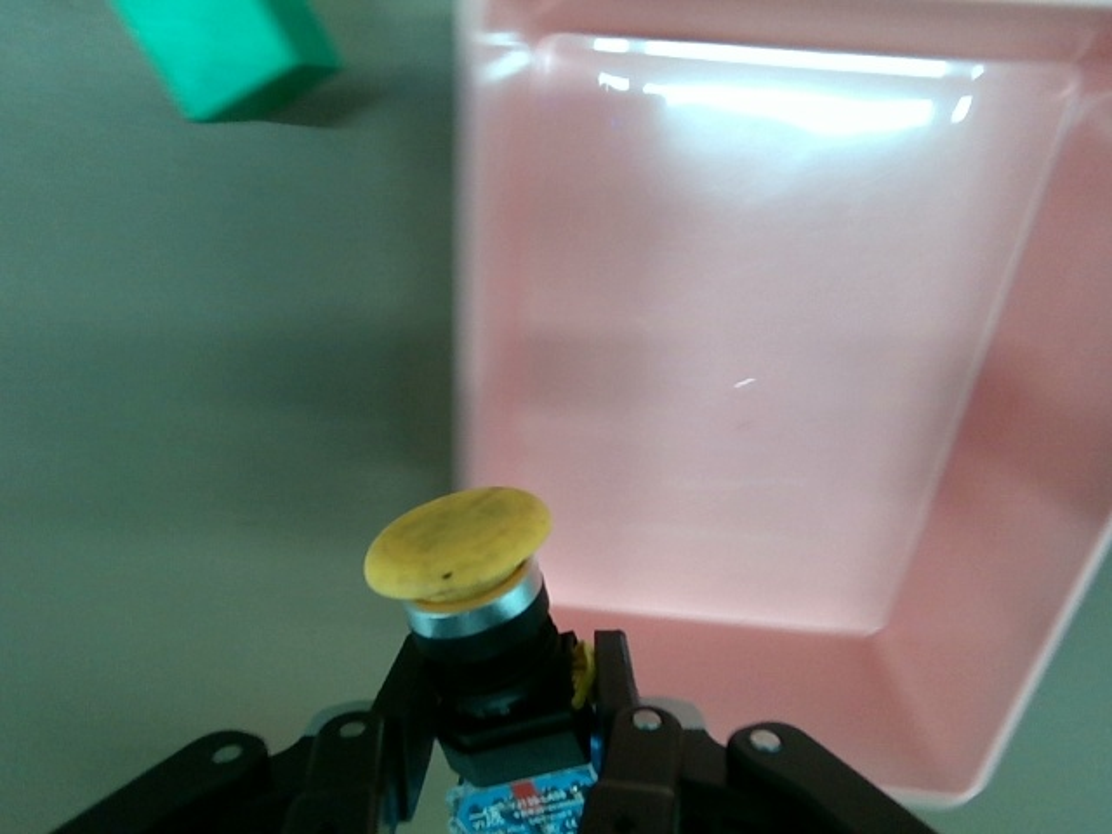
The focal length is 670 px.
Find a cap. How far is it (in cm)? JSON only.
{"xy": [457, 542], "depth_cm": 13.5}
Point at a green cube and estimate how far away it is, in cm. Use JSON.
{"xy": [228, 54], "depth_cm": 24.0}
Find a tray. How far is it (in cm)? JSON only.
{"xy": [730, 398], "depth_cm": 33.6}
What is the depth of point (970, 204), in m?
0.287
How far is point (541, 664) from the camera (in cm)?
13.8
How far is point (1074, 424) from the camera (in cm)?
26.1
